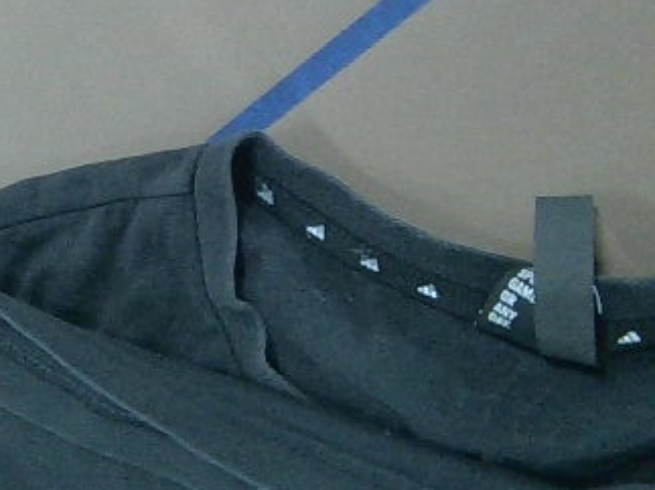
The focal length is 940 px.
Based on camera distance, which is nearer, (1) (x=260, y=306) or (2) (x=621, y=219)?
(2) (x=621, y=219)

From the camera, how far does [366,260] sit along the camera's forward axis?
1.017ft

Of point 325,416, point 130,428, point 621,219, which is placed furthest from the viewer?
point 130,428

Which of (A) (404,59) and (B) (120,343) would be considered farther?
(B) (120,343)

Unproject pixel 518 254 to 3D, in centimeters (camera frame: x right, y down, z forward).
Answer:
(5.8, 0.2, 29.5)

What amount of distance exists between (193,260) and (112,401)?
0.056 meters

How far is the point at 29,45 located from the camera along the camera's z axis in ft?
1.091

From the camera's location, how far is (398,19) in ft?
0.979

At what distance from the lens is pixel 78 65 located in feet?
1.078

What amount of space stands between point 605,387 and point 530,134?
78 millimetres

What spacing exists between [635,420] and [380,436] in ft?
0.245

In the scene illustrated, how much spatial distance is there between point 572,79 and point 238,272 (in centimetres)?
12.4

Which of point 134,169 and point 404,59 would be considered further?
point 134,169

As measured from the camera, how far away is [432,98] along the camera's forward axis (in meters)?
0.298

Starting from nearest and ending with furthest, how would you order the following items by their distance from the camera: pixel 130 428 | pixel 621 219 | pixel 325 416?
1. pixel 621 219
2. pixel 325 416
3. pixel 130 428

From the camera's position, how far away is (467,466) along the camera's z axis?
0.298m

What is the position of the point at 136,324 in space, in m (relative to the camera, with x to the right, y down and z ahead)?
(-0.068, 0.029, 0.334)

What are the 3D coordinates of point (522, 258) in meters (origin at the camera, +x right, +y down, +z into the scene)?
(0.059, 0.004, 0.295)

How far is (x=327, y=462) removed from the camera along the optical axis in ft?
1.016

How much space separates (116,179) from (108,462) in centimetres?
10.4

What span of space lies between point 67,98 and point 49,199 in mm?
38

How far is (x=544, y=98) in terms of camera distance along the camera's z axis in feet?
0.949

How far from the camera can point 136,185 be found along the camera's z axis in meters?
0.327
